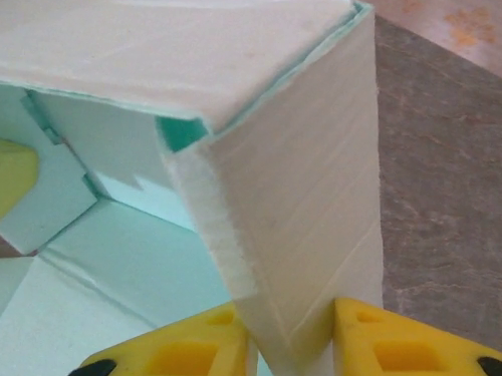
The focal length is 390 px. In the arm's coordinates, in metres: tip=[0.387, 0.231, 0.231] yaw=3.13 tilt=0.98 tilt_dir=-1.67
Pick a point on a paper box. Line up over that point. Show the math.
Paper box: at (201, 128)
Spot straight below the gripper: (294, 315)
Error right in the image ≈ -0.019 m
Error up in the image ≈ 0.014 m
Image right, in the arm's axes = (cos(yaw), sin(yaw)) = (cos(3.13), sin(3.13)) = (-1.000, 0.012)
Image up, in the arm's axes = (-sin(yaw), cos(yaw)) = (-0.012, -1.000)
Move = error right · image right + error up · image up = -0.019 · (-1.000, 0.012) + 0.014 · (-0.012, -1.000) = (0.019, -0.014) m
Target = tip + move = (0.387, 0.231) + (0.019, -0.014) = (0.406, 0.217) m
Length of the move = √(0.019² + (-0.014)²) = 0.024 m
Lined up before moving (within 0.02 m)? 0.024 ≥ 0.02, so no
